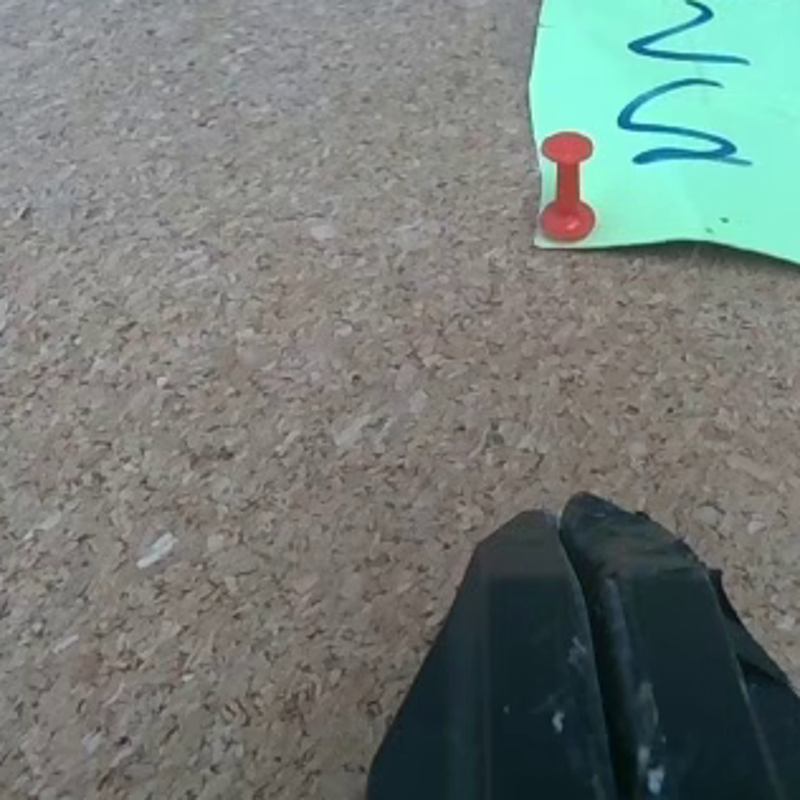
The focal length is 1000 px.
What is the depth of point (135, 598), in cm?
10.2
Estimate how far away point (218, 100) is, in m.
0.156
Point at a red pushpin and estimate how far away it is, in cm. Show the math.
Pixel: (565, 188)
Edge pixels: (568, 132), (568, 241)
Size in pixels = 241 − 132 = 109 px
True size ≈ 1.4 cm
Distance from the camera = focal length × true size / size in pixels = 1000 × 1.4 / 109 = 12.8 cm
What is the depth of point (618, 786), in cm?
6.2
